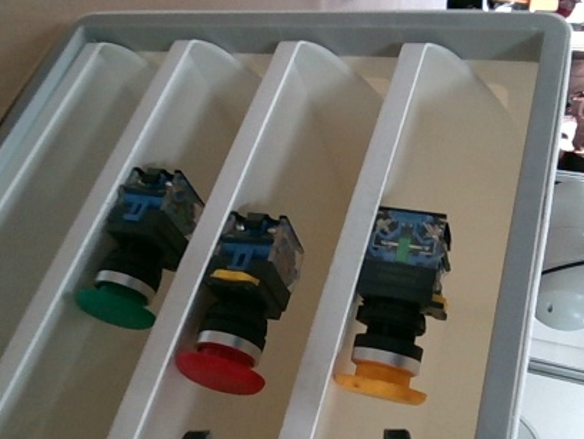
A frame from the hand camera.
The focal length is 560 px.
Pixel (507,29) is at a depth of 25cm.
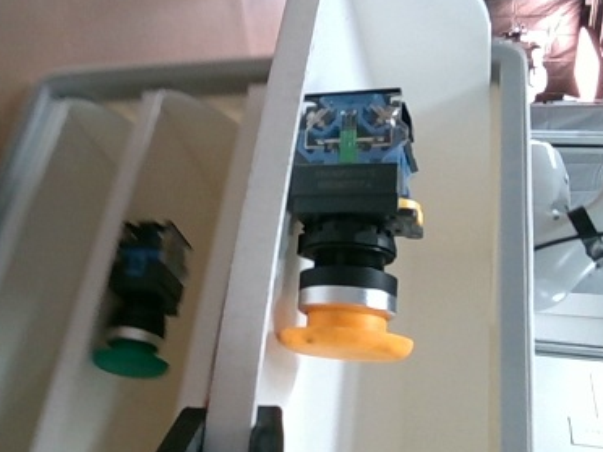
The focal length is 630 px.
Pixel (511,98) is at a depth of 31cm.
